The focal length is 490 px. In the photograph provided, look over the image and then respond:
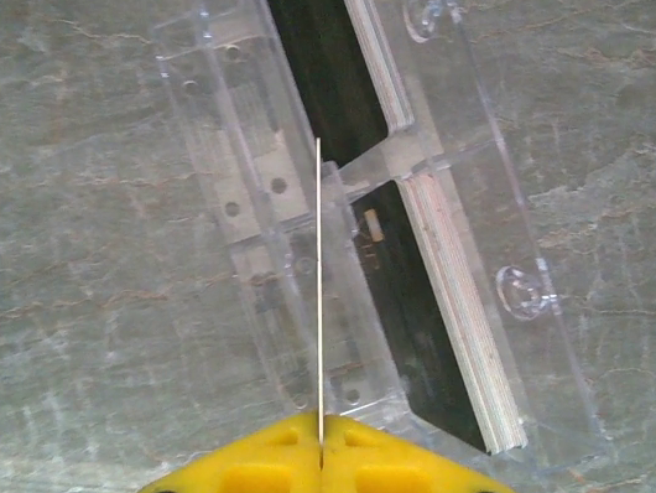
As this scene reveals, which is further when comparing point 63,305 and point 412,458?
point 63,305

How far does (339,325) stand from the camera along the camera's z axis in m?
0.236

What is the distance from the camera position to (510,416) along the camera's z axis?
5.47 inches

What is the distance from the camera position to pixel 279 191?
0.236m

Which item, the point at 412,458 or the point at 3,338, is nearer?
the point at 412,458

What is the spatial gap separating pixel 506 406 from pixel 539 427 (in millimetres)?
123

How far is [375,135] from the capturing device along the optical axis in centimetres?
15.2

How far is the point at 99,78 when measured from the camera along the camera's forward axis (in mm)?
233

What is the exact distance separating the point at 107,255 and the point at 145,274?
2.0 cm

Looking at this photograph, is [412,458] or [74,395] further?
[74,395]

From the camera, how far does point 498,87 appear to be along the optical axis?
24.3 centimetres

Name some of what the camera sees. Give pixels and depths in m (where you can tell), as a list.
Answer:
- thin card [319, 299]
- dark card [321, 63]: 0.166 m

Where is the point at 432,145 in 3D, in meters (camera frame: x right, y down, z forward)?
(0.052, -0.050, 0.241)

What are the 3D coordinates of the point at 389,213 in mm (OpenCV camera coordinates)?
(19, -10, 153)

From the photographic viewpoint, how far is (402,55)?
241mm

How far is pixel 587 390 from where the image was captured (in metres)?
0.242

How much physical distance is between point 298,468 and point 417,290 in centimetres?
8.9

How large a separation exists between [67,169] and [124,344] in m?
0.089
